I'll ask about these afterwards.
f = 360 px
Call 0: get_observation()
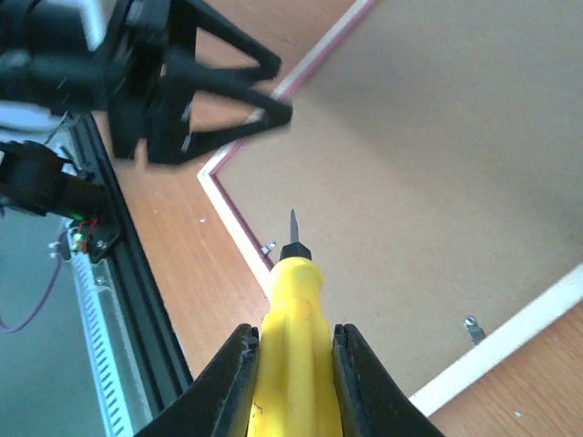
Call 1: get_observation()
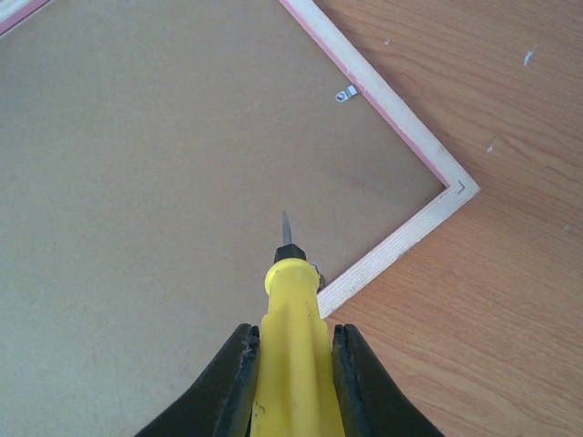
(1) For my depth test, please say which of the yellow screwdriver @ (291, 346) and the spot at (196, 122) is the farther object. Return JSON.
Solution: {"estimate": "spot at (196, 122)"}
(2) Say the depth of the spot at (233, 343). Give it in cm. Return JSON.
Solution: {"estimate_cm": 7.7}
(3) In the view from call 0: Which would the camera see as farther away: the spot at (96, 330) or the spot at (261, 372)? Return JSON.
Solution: {"estimate": "spot at (96, 330)"}
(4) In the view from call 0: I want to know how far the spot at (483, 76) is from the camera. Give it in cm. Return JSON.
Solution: {"estimate_cm": 30.1}
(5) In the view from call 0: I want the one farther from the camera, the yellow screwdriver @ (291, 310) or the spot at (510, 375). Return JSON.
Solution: {"estimate": "spot at (510, 375)"}
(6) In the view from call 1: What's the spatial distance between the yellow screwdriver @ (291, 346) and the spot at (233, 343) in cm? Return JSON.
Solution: {"estimate_cm": 2.0}
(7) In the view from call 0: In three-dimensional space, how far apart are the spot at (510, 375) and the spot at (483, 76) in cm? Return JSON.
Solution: {"estimate_cm": 23.6}
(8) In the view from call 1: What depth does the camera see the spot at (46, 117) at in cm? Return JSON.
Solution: {"estimate_cm": 27.3}
